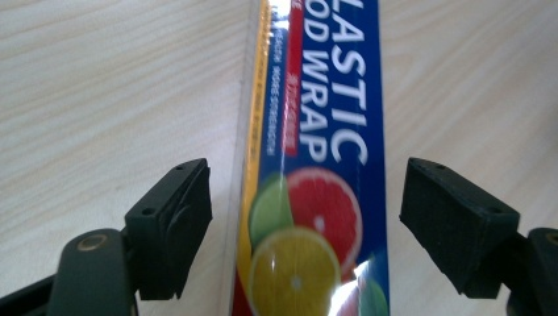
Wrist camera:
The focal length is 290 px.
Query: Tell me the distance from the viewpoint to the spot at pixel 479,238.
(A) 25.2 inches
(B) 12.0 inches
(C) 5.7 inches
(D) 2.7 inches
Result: (D)
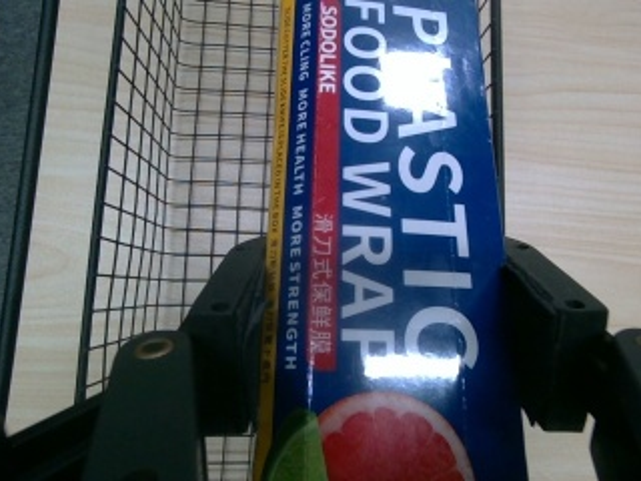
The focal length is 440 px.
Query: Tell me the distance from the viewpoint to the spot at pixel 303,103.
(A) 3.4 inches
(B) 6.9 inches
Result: (A)
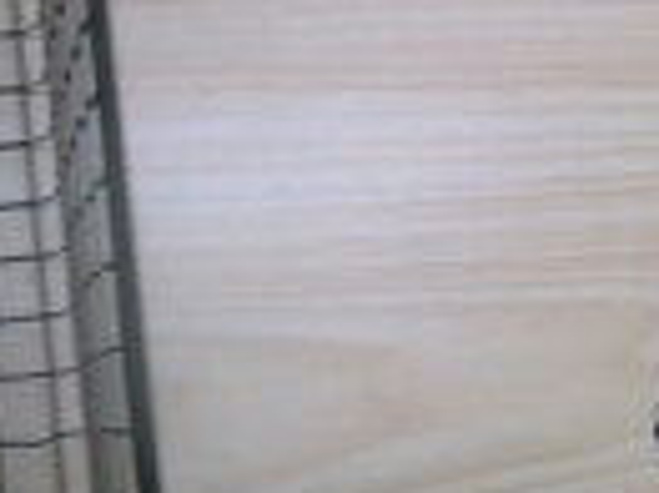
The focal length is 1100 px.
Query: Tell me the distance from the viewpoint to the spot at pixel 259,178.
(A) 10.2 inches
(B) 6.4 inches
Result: (A)
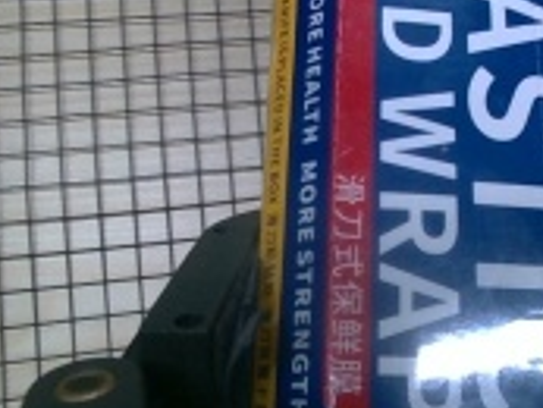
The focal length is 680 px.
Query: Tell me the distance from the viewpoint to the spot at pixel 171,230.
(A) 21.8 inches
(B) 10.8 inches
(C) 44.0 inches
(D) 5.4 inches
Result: (B)
